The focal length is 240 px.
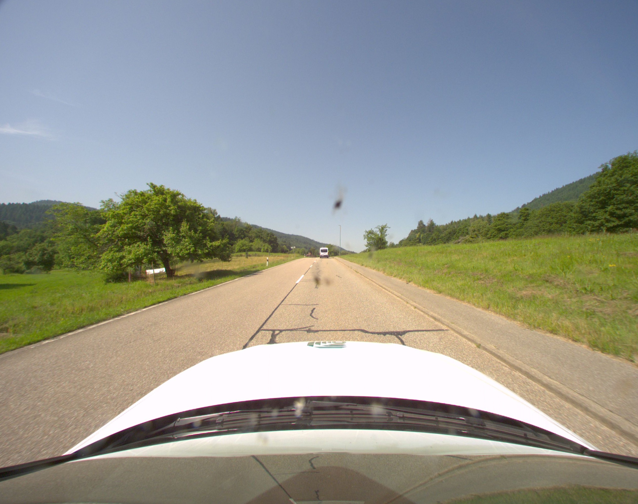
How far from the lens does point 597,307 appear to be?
4098 mm

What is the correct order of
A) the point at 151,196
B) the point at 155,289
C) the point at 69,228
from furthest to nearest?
1. the point at 69,228
2. the point at 151,196
3. the point at 155,289

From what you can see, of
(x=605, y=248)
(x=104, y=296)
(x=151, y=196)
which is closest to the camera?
(x=605, y=248)

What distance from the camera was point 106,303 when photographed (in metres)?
8.04

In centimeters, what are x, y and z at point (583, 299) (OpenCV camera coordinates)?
(489, 90, 448)

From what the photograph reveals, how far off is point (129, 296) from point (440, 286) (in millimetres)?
11323

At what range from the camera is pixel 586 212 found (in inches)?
1363

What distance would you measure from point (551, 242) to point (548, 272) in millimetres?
3908

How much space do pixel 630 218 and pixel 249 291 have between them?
46.4m

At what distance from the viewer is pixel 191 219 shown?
14900mm

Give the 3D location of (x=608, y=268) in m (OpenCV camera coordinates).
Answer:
(6.26, 0.39, 5.25)

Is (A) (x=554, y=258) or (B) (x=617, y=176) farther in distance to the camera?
(B) (x=617, y=176)

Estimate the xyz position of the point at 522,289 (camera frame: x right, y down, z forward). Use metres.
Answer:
(4.87, 0.93, 5.84)

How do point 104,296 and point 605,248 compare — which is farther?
point 104,296

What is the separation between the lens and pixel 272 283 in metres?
12.2

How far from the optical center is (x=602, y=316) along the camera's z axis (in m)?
3.80

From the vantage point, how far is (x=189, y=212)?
51.2ft

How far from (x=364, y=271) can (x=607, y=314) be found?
1339cm

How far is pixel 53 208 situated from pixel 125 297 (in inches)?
953

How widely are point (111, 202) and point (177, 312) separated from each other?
30081 millimetres

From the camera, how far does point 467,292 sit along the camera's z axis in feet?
22.3

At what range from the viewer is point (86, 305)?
7.44 metres
